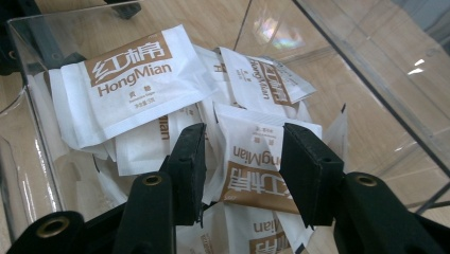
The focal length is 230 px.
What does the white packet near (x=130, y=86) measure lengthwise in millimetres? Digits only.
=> 67
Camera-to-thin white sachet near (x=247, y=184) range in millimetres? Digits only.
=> 106
